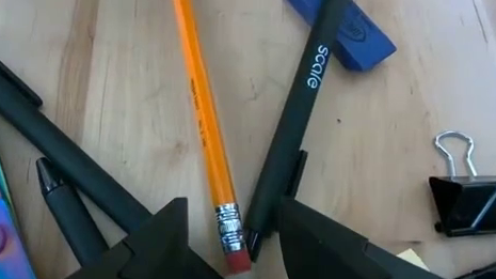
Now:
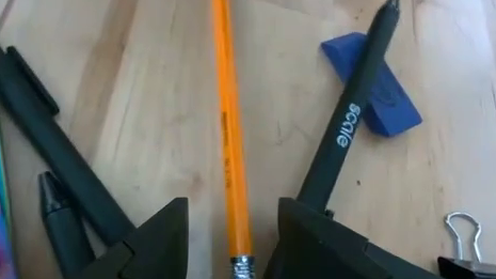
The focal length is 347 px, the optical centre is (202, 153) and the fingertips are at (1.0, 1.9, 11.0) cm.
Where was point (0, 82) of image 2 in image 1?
out of view
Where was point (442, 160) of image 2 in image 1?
[425, 85]
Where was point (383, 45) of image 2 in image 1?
out of view
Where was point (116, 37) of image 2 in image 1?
[85, 30]
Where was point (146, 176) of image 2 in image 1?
[131, 150]
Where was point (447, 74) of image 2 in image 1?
out of view
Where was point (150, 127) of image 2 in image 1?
[128, 105]
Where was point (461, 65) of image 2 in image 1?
out of view
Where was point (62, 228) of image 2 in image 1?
[62, 202]
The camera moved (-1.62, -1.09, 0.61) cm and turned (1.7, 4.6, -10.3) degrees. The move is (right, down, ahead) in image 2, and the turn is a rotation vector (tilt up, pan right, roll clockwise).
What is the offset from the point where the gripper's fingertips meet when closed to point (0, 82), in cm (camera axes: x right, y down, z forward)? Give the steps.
In image 1: out of view, so can't triangulate
Depth by eye ≈ 10.7 cm
Right of the camera = (x − centre x) × depth ÷ focal length = (0 − 202) × 10.7 ÷ 347 = -6.2 cm
Down from the camera = (y − centre y) × depth ÷ focal length = (82 − 153) × 10.7 ÷ 347 = -2.2 cm
Offset = (right, down, depth) − fingertips = (-6.2, -2.2, 10.7) − (1.0, 1.9, 11.0) = (-7.2, -4.1, -0.3) cm
Between the fingers? no
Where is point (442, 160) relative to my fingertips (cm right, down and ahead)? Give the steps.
In image 1: (425, 85)
Lens distortion: small
Corrected for the turn = (425, 85) rotated by (-1.7, -4.6, 10.3) degrees = (394, 135)
Parallax in x = 394 − 442 = -48 px
Pixels from centre = 394 − 202 = 192 px
Depth = (focal length × move right − pixels from centre × move ahead) ÷ parallax = (347 × (-1.62) − 192 × 0.61) ÷ (-48) = (-562.14 − 117.12) ÷ (-48) = -679.26 ÷ (-48) = 14.2 cm
Right of the camera = (x − centre x) × depth ÷ focal length = (442 − 202) × 14.2 ÷ 347 = 9.8 cm
Down from the camera = (y − centre y) × depth ÷ focal length = (160 − 153) × 14.2 ÷ 347 = 0.3 cm
Offset = (right, down, depth) − fingertips = (9.8, 0.3, 14.2) − (1.0, 1.9, 11.0) = (8.8, -1.6, 3.2) cm
Between the fingers? no
